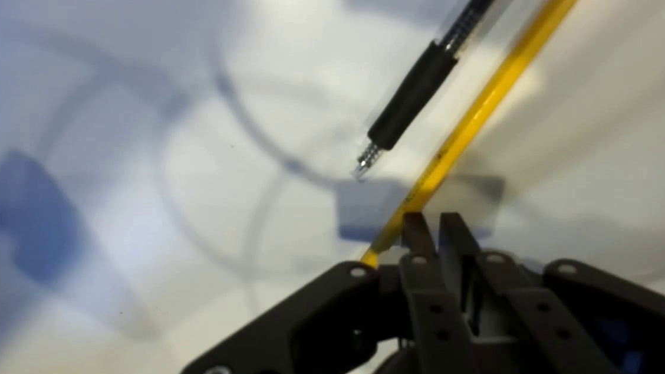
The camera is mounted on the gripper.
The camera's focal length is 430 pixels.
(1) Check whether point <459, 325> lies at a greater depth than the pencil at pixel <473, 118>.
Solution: no
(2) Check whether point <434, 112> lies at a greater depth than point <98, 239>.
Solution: no
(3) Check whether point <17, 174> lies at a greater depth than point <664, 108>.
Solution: yes
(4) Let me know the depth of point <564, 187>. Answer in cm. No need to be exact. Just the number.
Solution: 17
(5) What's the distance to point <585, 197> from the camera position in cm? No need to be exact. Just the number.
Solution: 17
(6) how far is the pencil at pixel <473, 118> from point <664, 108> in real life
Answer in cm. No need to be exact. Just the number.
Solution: 7
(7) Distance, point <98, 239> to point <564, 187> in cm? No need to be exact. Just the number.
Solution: 20
